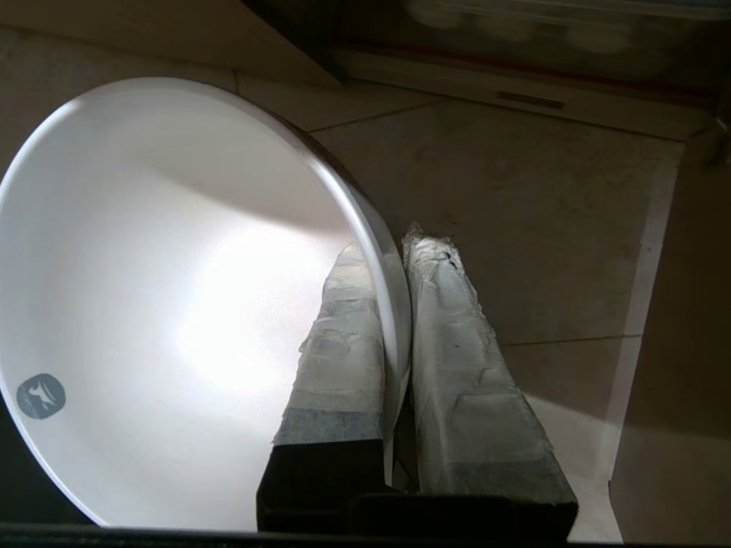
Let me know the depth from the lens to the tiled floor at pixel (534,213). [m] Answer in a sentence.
The tiled floor at pixel (534,213) has a depth from the camera of 0.640 meters.
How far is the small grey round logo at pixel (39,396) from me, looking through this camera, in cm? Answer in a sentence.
From where the picture was taken, the small grey round logo at pixel (39,396) is about 13.6 centimeters away.
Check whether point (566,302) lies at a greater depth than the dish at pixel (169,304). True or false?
true
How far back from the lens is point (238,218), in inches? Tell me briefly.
Measured from the camera, point (238,218) is 6.0 inches away.
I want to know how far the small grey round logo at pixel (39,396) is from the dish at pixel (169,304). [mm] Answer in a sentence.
The estimated distance from the dish at pixel (169,304) to the small grey round logo at pixel (39,396) is 44 millimeters.
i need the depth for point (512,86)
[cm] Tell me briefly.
Point (512,86) is at a depth of 53.0 centimeters.
